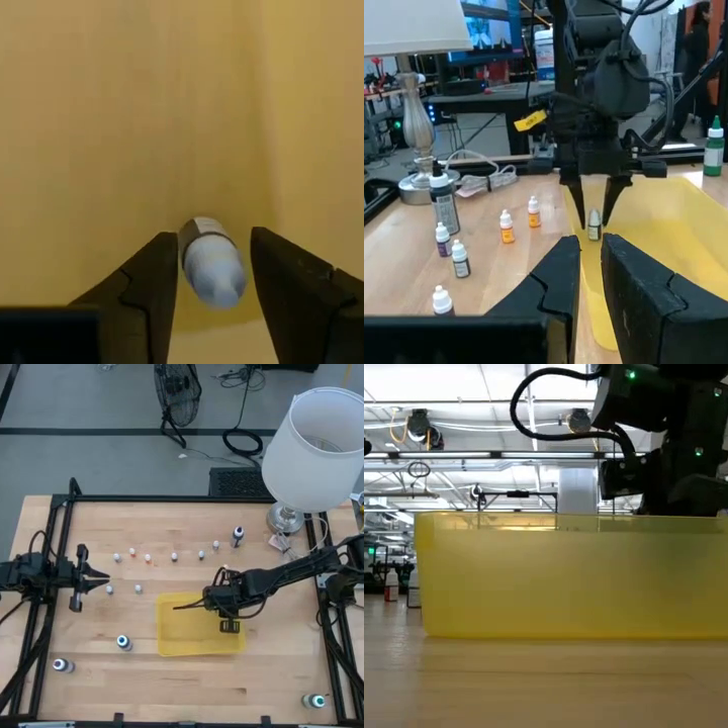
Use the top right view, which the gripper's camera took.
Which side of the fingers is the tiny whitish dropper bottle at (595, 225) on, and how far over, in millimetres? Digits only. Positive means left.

-43

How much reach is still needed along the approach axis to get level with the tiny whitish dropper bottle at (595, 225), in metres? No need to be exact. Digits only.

0.31

